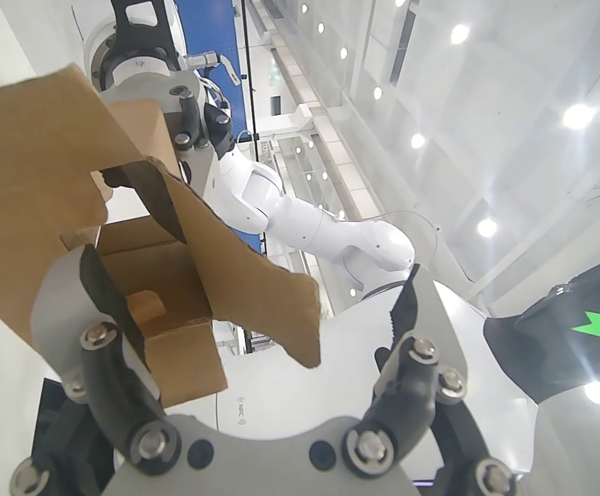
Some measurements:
point (309, 21) camera distance	261.7 in
point (506, 449) camera distance	13.5 in
point (230, 361) camera distance	19.8 in
point (551, 309) camera distance	17.3 in
